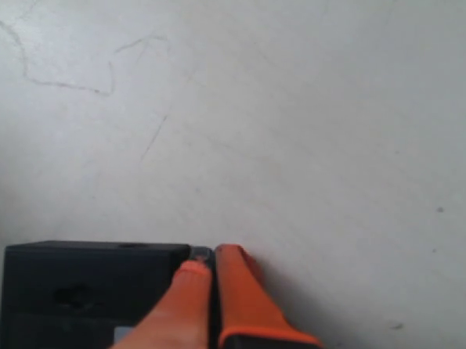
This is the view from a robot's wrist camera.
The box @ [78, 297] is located 4.0 cm from the end effector's fingertips.
